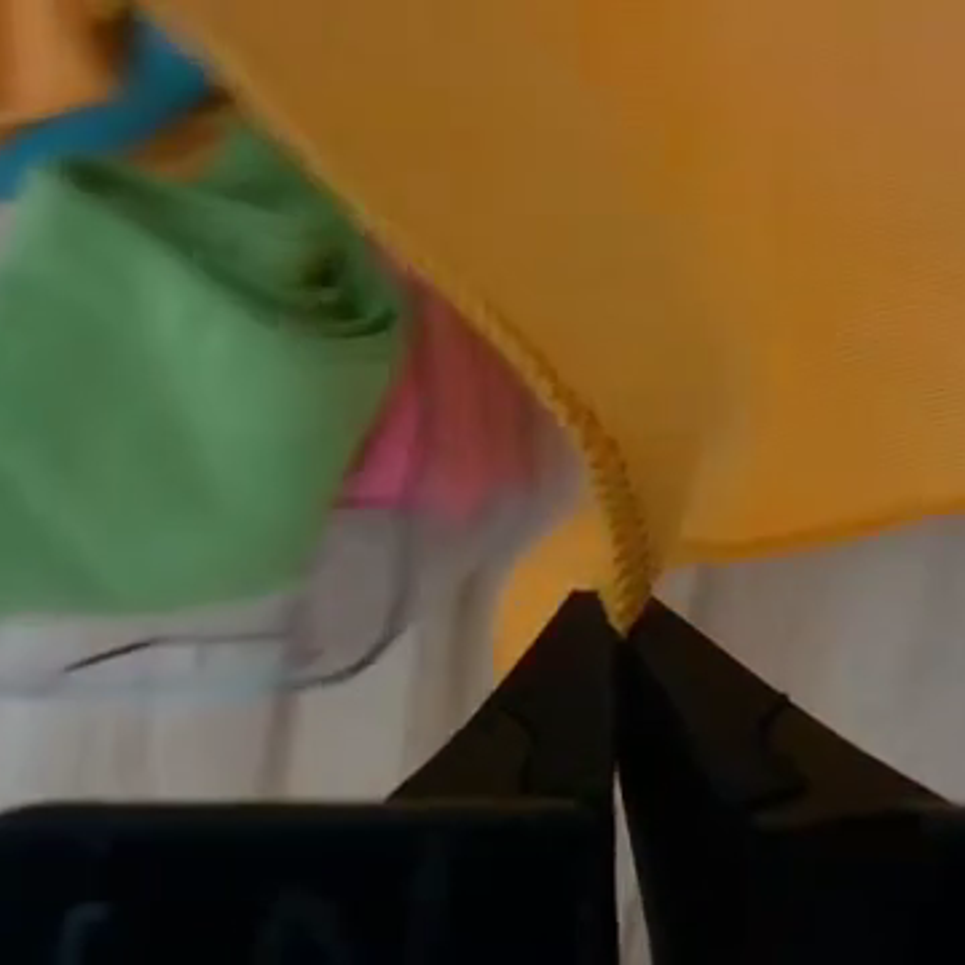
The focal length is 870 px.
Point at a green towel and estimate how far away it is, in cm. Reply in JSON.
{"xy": [111, 457], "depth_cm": 20.0}
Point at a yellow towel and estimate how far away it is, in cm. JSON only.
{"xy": [902, 258], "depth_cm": 23.1}
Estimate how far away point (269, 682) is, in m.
0.33
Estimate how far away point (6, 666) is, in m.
0.37
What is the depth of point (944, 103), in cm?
22.4
